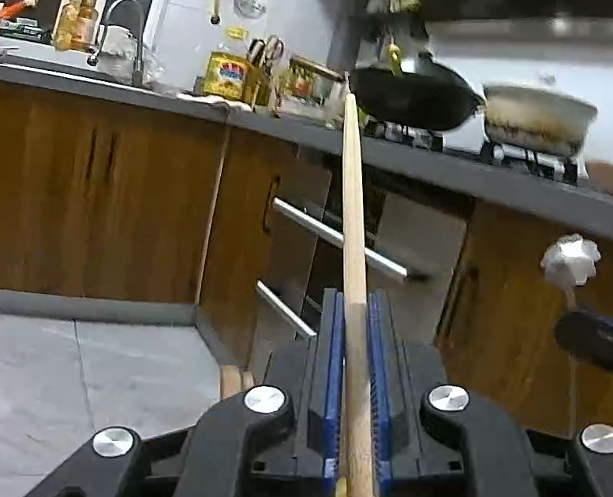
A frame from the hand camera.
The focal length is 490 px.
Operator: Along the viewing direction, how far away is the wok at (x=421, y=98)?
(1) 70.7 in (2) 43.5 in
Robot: (2) 43.5 in
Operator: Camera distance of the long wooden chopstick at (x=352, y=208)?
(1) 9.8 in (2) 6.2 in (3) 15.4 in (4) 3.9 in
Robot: (2) 6.2 in
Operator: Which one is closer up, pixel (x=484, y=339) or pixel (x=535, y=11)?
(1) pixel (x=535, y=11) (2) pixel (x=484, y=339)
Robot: (2) pixel (x=484, y=339)
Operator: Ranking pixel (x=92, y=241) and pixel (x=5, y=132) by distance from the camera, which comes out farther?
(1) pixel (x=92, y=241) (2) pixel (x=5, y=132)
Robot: (1) pixel (x=92, y=241)
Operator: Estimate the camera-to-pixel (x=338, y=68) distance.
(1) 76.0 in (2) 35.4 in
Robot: (1) 76.0 in
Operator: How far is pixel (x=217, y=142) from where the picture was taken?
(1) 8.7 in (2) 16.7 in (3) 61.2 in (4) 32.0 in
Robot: (3) 61.2 in
